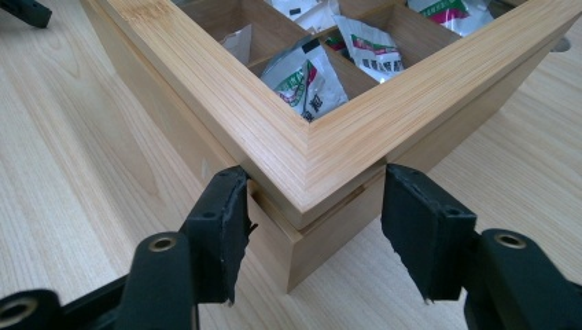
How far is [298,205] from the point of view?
3.01 inches

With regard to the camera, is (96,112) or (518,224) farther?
(96,112)

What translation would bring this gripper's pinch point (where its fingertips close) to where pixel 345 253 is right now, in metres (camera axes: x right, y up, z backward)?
(0.023, -0.044, -0.058)

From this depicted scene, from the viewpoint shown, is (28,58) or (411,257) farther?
(28,58)

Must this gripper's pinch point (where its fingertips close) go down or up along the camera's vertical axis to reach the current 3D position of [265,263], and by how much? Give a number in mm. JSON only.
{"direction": "down", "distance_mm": 44}

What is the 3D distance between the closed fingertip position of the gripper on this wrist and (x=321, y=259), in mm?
61

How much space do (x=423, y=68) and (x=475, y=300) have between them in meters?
0.09

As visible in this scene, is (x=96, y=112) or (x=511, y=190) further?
(x=96, y=112)

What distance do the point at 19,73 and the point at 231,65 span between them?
24.7 cm

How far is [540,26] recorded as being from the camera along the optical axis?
0.17 meters

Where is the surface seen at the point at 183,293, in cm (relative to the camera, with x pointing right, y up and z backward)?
(-1.8, -2.2, -5.1)

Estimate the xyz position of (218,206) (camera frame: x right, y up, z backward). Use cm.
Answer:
(-1.7, -1.0, -7.1)

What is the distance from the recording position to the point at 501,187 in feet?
0.66

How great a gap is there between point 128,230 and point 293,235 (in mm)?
131

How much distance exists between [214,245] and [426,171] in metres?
0.17

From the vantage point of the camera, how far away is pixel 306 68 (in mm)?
152

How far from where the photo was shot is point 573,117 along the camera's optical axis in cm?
24.4

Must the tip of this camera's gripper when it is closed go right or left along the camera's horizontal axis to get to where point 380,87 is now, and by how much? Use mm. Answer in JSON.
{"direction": "right", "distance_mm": 24}

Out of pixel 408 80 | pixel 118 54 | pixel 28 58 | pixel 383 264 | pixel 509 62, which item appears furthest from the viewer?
pixel 28 58

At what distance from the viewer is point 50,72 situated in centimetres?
24.7

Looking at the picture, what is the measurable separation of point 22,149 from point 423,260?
9.99 inches

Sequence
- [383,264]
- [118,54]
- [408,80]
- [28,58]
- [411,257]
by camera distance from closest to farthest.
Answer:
[411,257], [408,80], [383,264], [118,54], [28,58]

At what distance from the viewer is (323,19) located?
205 mm

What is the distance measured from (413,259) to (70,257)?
17.7cm

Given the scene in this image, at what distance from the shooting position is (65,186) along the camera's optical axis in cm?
18.8

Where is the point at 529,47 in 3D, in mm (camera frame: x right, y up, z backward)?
(120, 59, -148)

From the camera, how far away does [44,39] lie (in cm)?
27.3
